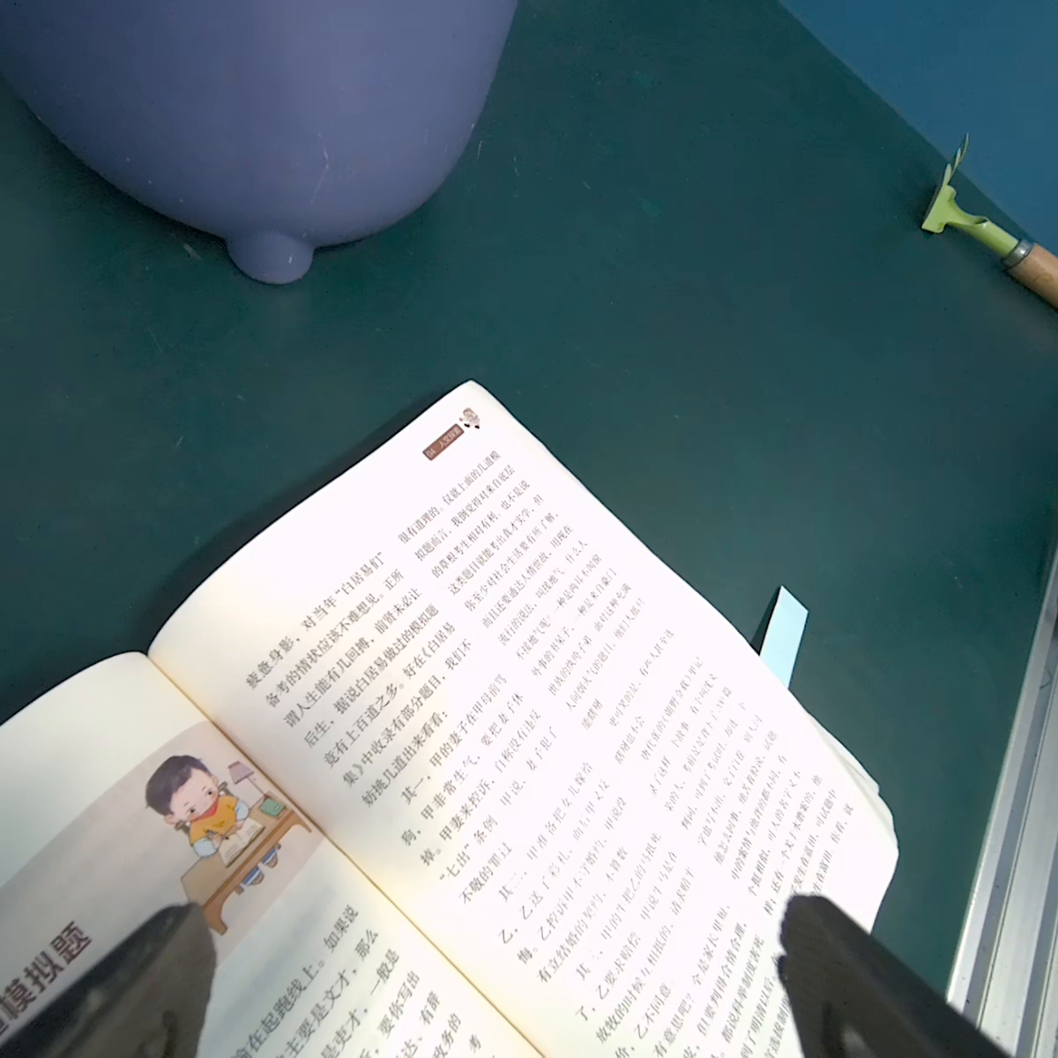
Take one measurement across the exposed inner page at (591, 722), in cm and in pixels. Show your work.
Physical span ≈ 16.3 cm
Opposite edges: (403, 910), (709, 606)
Span in pixels = sqrt((709 - 403)^2 + (910 - 606)^2) = 431 px
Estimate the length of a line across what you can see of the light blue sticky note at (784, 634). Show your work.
Physical span ≈ 3.7 cm
Opposite edges: (773, 672), (795, 597)
Span in pixels = sqrt((795 - 773)^2 + (672 - 597)^2) = 78 px
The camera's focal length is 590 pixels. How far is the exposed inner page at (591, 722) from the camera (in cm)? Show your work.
Depth = focal length * physical span / span in pixels = 590 * 16.3 / 431 = 22.3 cm
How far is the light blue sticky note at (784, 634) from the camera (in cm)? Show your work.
Depth = focal length * physical span / span in pixels = 590 * 3.7 / 78 = 28.0 cm
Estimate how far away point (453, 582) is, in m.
0.22
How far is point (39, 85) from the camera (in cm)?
18.4
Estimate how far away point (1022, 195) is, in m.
0.50
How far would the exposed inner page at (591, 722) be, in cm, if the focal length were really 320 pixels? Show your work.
Depth = focal length * physical span / span in pixels = 320 * 16.3 / 431 = 12.1 cm
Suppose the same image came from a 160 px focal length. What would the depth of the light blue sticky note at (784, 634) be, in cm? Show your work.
Depth = focal length * physical span / span in pixels = 160 * 3.7 / 78 = 7.6 cm
